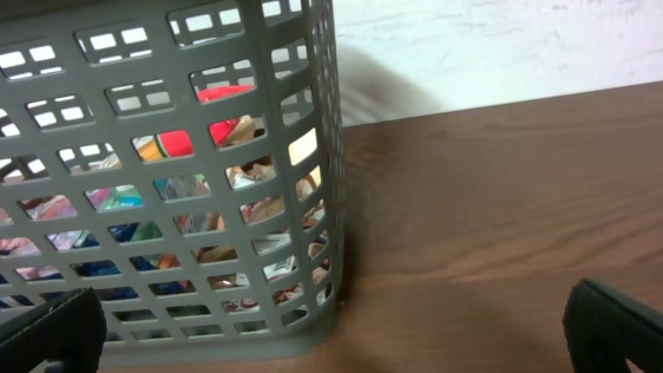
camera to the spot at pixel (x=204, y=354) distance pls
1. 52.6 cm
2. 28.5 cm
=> 2
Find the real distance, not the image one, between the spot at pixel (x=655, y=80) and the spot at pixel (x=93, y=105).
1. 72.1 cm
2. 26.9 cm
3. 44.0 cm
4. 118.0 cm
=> 1
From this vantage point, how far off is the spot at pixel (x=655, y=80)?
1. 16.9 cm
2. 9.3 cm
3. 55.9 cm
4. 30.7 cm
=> 3
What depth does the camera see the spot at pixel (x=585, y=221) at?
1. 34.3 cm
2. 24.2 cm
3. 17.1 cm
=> 1
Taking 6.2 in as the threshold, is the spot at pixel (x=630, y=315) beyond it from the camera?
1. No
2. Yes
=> 1
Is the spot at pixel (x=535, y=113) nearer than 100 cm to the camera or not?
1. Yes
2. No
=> 1
